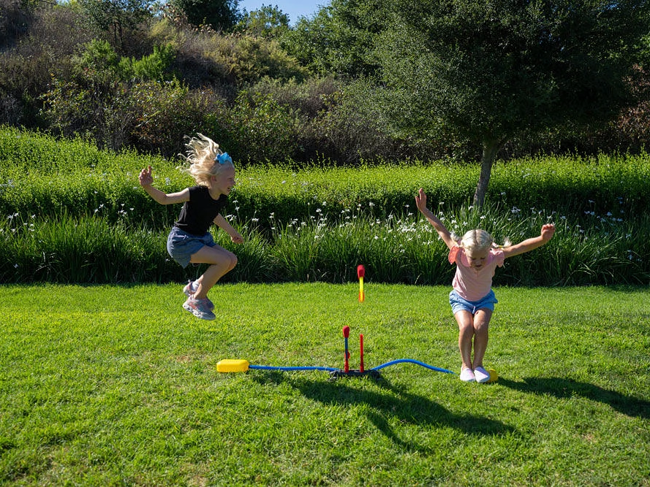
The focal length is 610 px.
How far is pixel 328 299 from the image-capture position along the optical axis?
7.71m

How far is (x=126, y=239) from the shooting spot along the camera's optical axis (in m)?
8.81

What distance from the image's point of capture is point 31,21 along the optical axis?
69.0 feet

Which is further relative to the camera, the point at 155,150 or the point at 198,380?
the point at 155,150

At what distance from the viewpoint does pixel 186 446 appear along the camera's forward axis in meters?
4.01

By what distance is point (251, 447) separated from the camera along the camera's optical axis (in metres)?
4.00

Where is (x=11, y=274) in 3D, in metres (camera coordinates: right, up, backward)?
(-4.46, -0.44, -8.63)

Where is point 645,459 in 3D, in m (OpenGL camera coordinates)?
(2.05, -1.39, -3.90)

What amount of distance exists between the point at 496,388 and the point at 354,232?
467 centimetres

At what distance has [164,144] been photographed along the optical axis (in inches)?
583

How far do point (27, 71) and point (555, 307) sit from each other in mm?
15669

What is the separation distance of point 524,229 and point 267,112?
27.9 ft

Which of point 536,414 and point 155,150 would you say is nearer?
point 536,414

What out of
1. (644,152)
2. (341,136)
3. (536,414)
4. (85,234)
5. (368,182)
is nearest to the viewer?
(536,414)

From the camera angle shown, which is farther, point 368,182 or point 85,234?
point 368,182

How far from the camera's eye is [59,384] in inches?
189

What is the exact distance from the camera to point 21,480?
360 centimetres

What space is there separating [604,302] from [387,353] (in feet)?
11.6

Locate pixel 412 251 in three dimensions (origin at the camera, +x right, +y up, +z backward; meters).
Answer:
(1.28, -0.12, -8.96)

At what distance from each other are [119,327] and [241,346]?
1.38 metres

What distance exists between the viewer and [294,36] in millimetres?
22654

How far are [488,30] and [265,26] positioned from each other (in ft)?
62.0

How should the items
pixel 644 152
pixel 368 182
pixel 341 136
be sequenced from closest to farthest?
pixel 368 182 → pixel 644 152 → pixel 341 136
